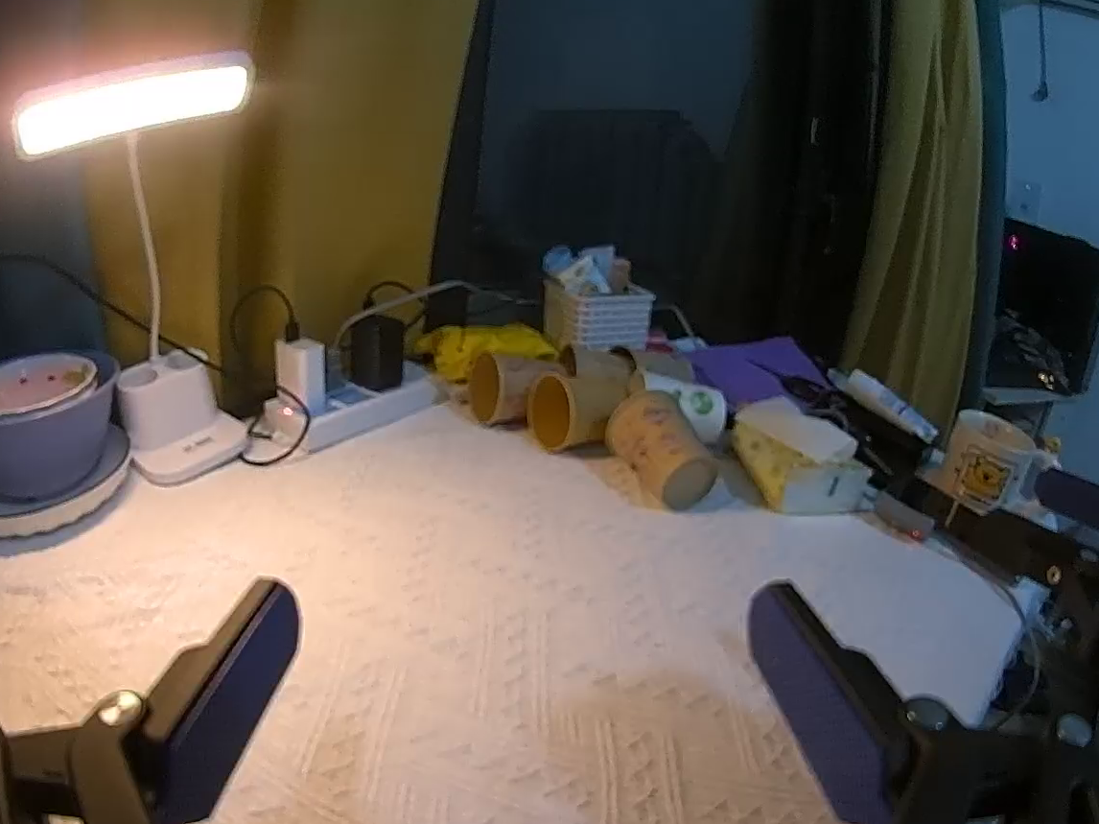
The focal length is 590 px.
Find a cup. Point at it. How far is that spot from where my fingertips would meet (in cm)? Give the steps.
Where the fingertips would meet: pixel (517, 583), depth: about 13.1 cm
Cup: pixel (648, 435), depth: about 47.7 cm
Ahead = object depth - fingertip depth = 47.7 - 13.1 = 34.6 cm
Right of the fingertips: about 10.7 cm
Down from the fingertips: about -3.1 cm
Straight-line distance = sqrt(ahead^2 + right^2 + down^2) = sqrt(34.6^2 + 10.7^2 + (-3.1)^2) = 36.3 cm
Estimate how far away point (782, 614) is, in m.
0.097
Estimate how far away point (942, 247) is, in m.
1.054
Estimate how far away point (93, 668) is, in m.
0.249
